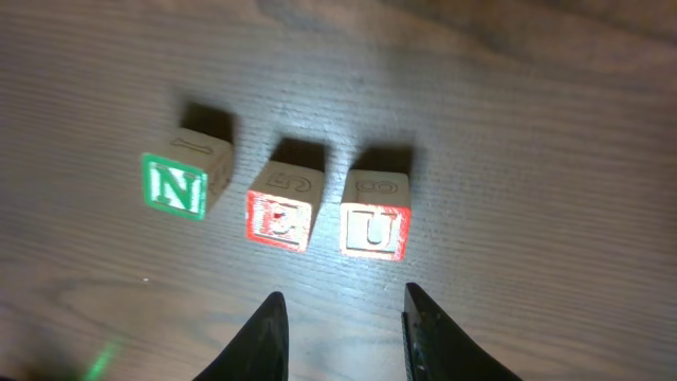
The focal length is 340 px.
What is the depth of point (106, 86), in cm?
16.8
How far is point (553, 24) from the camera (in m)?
0.128
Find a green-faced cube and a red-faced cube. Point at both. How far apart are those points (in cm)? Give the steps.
Green-faced cube: pixel (186, 169), depth ≈ 15.0 cm
Red-faced cube: pixel (377, 196), depth ≈ 15.0 cm
Difference in the image plane ≈ 8.4 cm
Depth difference = 15.0 - 15.0 = 0.0 cm
Total distance = sqrt(difference in the image plane^2 + depth difference^2) = sqrt(8.4^2 + 0.0^2) = 8.4 cm
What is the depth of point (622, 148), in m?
0.147
